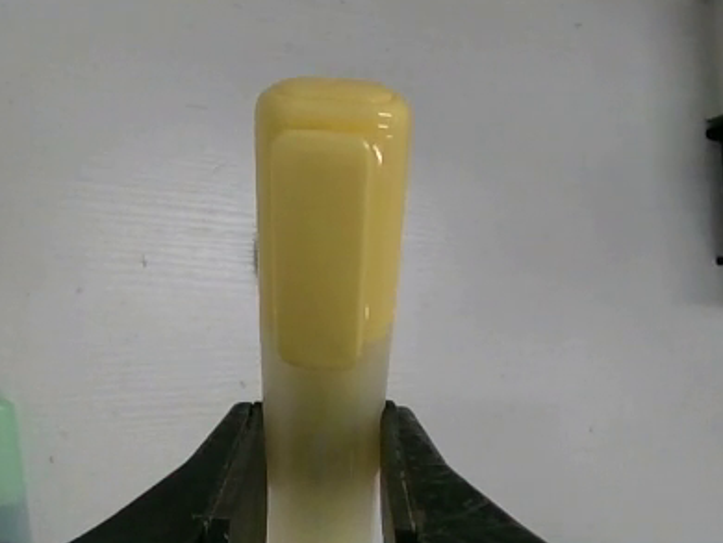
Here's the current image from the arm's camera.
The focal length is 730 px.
[INFO] point column 362, row 353 depth from viewpoint: 0.120 metres.
[INFO] point column 631, row 214 depth from viewpoint: 0.519 metres.
[INFO] point column 195, row 4 depth from viewpoint: 0.396 metres.
[INFO] point column 19, row 145 depth from viewpoint: 0.343 metres.
[INFO] point column 128, row 406 depth from viewpoint: 0.344 metres.
